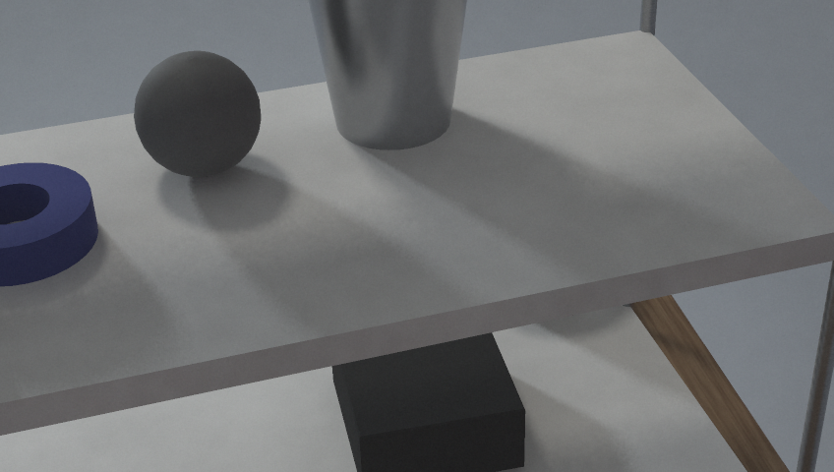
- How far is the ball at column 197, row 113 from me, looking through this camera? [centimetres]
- 59.6 cm
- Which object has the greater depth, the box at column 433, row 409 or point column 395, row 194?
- the box at column 433, row 409
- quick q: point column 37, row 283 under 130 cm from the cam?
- yes
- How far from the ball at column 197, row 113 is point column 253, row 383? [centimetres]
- 24.4 cm
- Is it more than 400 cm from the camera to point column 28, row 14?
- no
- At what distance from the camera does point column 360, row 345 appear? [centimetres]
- 54.2 cm
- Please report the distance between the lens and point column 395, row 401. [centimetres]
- 71.9 cm
